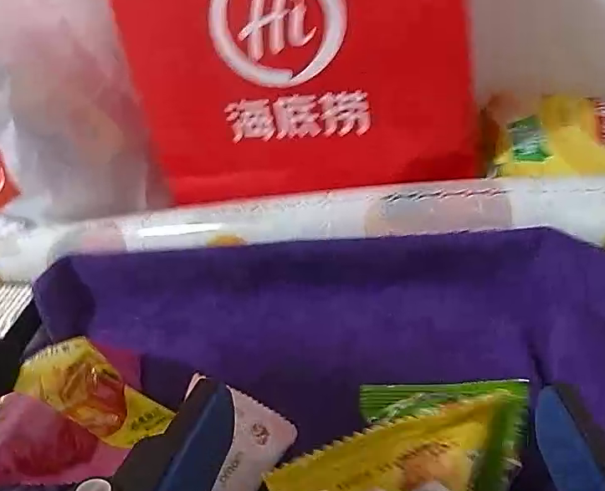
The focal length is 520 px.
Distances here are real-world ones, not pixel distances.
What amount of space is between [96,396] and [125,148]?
0.236 metres

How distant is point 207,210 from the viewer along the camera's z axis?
0.329 metres

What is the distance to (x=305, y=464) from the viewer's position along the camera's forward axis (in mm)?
124

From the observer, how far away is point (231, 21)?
294 mm

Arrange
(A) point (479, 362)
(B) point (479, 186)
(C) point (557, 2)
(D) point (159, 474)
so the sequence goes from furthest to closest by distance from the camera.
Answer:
(C) point (557, 2)
(B) point (479, 186)
(A) point (479, 362)
(D) point (159, 474)

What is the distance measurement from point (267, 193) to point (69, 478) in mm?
234

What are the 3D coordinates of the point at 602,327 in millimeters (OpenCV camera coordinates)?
(139, 39, 210)

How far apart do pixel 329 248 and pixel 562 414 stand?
0.212 m

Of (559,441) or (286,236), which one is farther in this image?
(286,236)

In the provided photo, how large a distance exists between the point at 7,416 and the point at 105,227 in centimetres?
17.6

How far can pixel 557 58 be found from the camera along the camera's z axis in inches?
13.98

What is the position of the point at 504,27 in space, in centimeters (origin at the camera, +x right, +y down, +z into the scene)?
(15.1, -17.2, 35.3)

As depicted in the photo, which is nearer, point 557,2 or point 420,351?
point 420,351

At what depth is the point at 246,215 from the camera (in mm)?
317

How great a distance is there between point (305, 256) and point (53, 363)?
0.502ft

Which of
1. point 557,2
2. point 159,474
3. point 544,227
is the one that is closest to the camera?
point 159,474

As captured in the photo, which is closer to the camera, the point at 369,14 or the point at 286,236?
the point at 369,14

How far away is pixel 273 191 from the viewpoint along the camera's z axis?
363 millimetres

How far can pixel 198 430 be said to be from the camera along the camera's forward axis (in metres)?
0.094

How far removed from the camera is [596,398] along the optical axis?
172mm

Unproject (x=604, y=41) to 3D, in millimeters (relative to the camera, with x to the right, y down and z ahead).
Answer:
(233, -166, 334)

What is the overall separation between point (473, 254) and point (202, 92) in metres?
0.203

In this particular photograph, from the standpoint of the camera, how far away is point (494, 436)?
144mm
